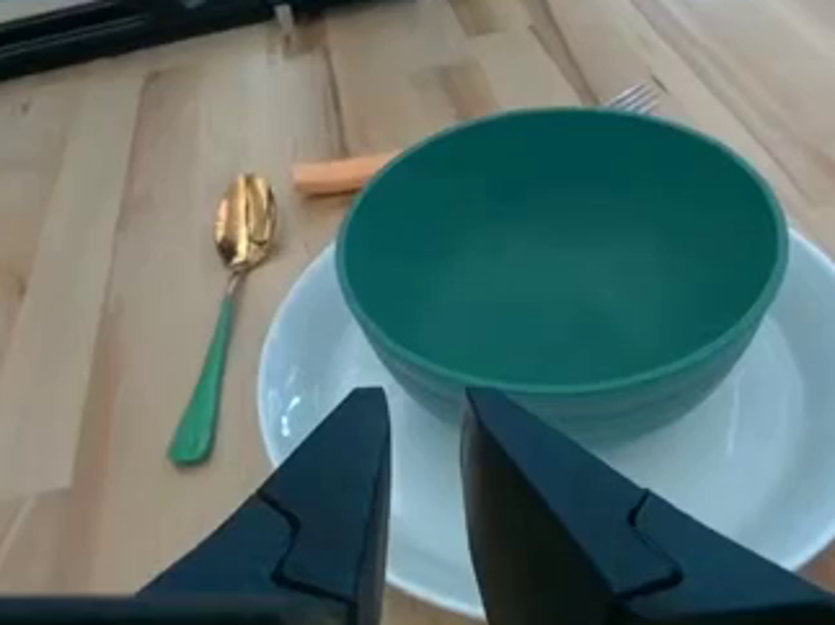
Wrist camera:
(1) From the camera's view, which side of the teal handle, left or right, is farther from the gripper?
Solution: left
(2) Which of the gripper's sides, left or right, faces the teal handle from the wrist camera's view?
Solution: left
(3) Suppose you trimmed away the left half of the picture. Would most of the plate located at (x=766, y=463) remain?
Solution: yes
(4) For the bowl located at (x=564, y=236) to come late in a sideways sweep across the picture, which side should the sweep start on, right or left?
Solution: left
